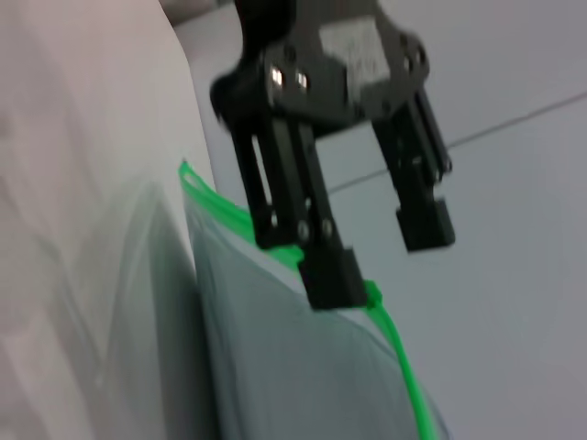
Input: What depth does the camera see pixel column 487, row 272 at?
Output: 50.2 cm
Input: which of pixel column 550, row 422 and pixel column 427, row 319 does the camera see from farther away
Output: Pixel column 427, row 319
Input: How far off is pixel column 495, row 405 from whoever took this picture?
Output: 43.4 cm
Input: Find the depth of pixel column 507, row 373.
Output: 44.6 cm
